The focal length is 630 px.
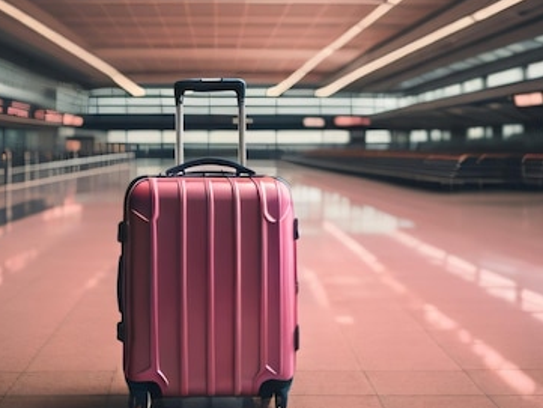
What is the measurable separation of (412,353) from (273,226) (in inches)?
57.5

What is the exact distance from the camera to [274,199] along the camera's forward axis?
266cm

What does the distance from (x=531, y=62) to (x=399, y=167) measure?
11.5 meters

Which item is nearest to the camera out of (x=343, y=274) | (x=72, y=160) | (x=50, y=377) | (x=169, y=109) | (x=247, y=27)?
(x=50, y=377)

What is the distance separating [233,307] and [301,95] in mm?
49105

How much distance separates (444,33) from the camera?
753 inches

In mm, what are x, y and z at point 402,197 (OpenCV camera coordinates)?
(3165, -157, 15510)

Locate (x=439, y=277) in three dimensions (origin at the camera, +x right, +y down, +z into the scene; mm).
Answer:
(1501, 655, 5763)

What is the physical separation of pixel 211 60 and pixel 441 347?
83.3 feet

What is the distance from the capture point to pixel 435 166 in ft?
57.0

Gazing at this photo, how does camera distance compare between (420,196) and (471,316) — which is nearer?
(471,316)

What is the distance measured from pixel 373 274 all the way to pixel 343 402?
304 centimetres

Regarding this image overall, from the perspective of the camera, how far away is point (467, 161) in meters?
16.6

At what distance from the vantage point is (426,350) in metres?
3.69

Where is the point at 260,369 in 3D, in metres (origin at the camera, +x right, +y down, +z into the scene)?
(-0.05, 0.70, 2.69)

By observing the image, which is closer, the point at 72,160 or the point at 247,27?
the point at 247,27

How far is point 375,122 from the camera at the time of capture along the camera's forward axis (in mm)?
42986

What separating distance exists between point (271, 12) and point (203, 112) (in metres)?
31.1

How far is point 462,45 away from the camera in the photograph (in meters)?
23.6

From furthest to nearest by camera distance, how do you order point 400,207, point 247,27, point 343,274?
point 247,27 → point 400,207 → point 343,274

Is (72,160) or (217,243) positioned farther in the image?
(72,160)

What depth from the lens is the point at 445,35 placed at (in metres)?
19.4

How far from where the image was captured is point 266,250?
8.71 feet
